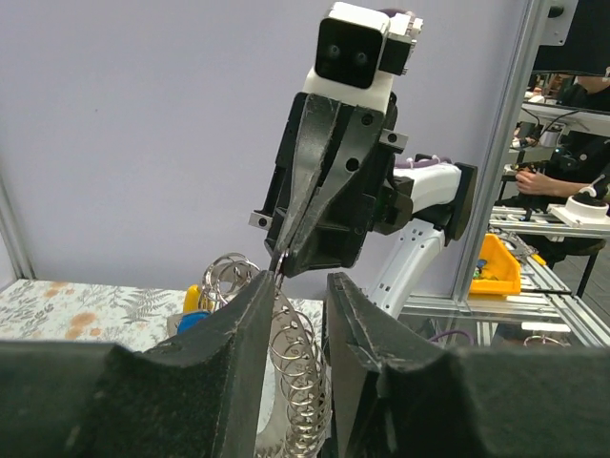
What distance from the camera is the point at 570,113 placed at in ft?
2.668

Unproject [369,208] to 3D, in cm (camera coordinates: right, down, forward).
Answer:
(3.9, -1.6, 23.5)

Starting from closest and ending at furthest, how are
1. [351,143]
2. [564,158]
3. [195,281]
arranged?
[351,143], [195,281], [564,158]

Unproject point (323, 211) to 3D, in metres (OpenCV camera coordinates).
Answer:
(0.008, -0.012, 0.190)

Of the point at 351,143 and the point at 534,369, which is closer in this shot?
the point at 534,369

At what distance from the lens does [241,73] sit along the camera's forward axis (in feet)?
2.229

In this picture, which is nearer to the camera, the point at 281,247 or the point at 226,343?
the point at 226,343

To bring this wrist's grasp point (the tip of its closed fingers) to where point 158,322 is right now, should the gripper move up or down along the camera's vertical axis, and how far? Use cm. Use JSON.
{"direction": "down", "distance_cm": 15.8}

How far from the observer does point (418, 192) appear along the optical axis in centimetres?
45.6

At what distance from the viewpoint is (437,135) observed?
0.710m

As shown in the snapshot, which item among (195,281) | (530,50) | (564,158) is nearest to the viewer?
(530,50)

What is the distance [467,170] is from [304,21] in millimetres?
379

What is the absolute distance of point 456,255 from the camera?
0.806 meters

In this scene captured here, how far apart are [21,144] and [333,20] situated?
0.816 metres

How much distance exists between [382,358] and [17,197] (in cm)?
99.7

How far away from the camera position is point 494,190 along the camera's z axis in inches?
28.56

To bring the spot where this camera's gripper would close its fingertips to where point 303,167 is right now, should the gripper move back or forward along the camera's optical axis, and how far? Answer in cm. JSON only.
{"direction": "forward", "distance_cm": 5.7}

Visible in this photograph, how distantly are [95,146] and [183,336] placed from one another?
2.657 ft

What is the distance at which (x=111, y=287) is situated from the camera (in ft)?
2.729

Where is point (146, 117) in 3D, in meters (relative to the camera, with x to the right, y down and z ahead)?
(-0.316, -0.228, 0.722)

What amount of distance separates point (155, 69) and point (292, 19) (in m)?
0.267

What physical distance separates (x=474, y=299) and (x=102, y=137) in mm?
878

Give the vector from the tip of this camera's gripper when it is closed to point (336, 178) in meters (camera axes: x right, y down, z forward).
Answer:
(0.020, -0.049, 0.054)

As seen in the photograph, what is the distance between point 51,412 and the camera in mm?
30

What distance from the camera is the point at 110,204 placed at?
0.808 metres

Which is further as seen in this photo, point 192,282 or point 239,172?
point 192,282

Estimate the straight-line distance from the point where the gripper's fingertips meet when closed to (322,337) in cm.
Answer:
60.4
